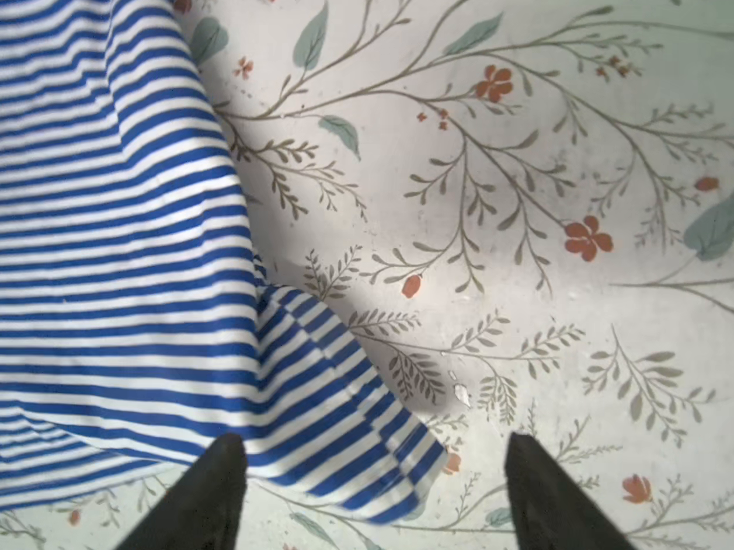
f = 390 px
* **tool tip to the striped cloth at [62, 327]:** 20.6 centimetres
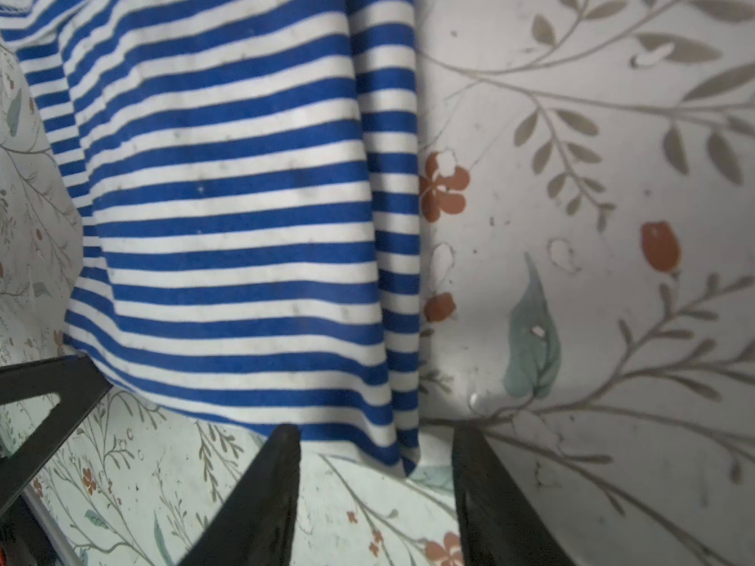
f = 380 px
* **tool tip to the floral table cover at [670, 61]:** 10.1 centimetres
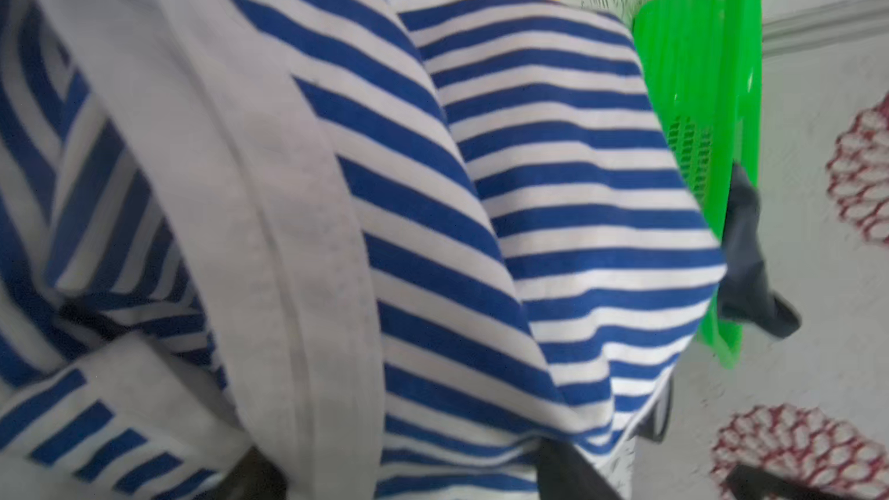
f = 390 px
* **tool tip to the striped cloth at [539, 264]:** 5.3 centimetres
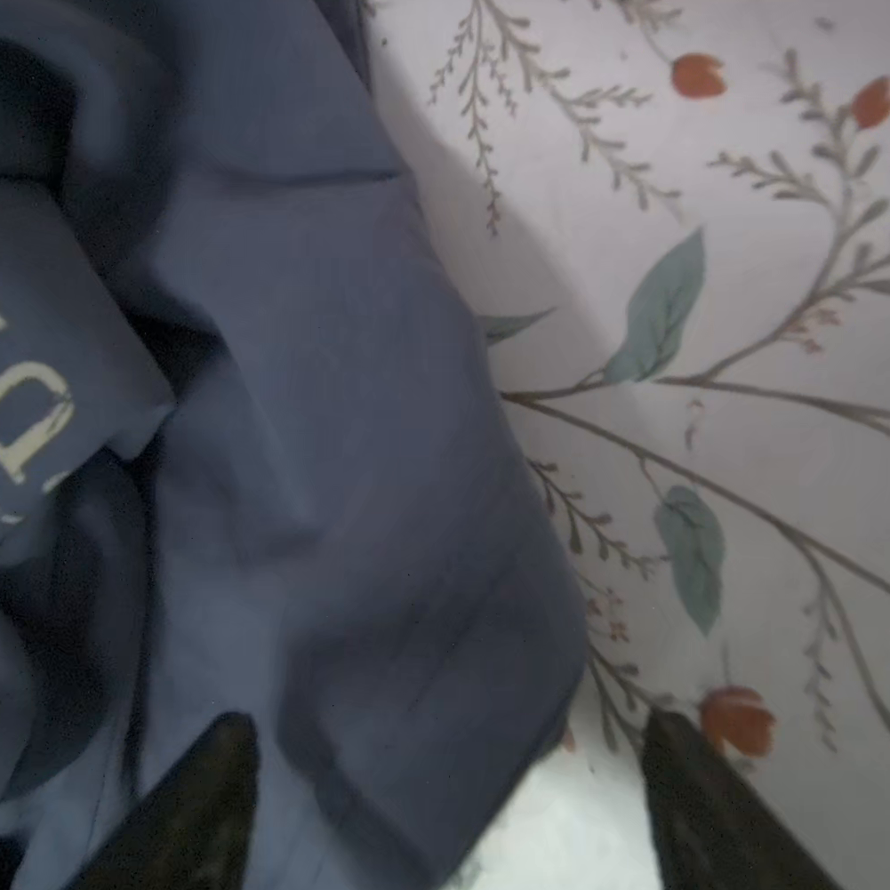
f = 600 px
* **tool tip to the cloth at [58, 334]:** 9.2 centimetres
